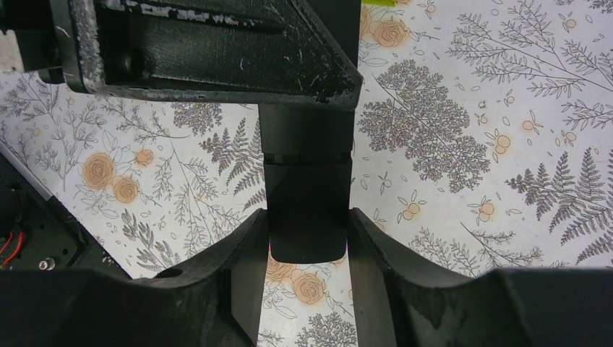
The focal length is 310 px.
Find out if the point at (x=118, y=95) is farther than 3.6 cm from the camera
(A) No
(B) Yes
B
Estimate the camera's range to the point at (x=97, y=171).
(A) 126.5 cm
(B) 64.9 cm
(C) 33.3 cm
C
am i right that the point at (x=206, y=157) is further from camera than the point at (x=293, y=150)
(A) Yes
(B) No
A
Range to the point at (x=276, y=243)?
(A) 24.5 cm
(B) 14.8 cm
B
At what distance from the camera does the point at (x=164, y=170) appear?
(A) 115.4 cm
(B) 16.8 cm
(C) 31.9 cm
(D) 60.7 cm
C
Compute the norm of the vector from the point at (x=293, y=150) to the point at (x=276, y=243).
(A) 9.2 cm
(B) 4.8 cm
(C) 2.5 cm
B
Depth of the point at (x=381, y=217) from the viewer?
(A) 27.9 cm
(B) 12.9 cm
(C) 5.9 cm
A
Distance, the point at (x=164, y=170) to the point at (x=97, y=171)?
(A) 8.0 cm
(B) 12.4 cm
A
